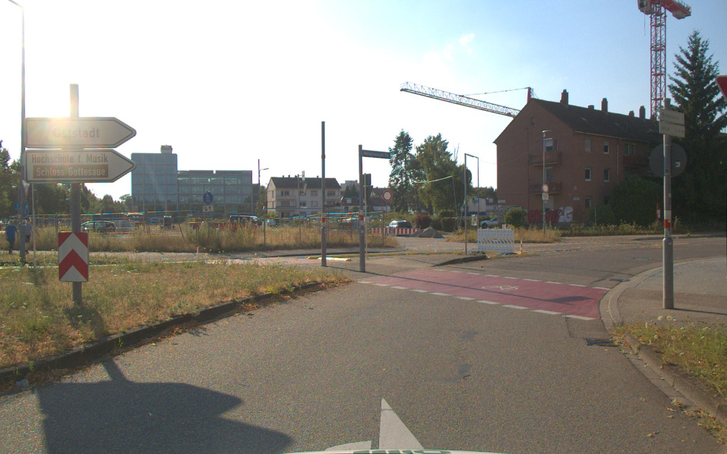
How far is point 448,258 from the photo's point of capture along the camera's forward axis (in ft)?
69.0

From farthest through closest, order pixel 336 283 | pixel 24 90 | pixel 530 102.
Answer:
pixel 530 102 → pixel 24 90 → pixel 336 283

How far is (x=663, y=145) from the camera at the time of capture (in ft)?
35.6

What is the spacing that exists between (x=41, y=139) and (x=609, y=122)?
6579 cm

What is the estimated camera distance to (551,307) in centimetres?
1054

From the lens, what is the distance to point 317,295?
480 inches

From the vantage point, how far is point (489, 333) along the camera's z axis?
8204mm

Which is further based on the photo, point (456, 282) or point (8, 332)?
point (456, 282)

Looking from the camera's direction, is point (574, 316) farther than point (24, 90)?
No

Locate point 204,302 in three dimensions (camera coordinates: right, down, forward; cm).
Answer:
(-267, 122, 990)

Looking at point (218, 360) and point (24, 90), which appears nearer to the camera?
point (218, 360)

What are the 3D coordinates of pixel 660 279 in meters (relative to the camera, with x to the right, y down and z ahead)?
(7.11, 1.31, 14.96)

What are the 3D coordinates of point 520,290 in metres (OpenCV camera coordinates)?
(3.20, 1.36, 12.92)

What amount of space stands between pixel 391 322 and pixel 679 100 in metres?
60.0

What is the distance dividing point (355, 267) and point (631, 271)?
7.94 m

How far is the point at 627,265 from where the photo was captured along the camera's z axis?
18632mm

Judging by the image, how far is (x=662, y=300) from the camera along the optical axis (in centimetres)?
1118

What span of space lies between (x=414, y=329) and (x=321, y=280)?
5.71 metres

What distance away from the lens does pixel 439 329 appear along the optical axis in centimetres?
850

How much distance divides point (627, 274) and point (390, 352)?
11778 millimetres

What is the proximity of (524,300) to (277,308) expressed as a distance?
4574 mm

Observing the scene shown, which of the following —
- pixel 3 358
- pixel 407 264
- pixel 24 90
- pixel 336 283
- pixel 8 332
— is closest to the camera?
pixel 3 358

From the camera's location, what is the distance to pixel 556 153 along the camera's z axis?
59707 millimetres
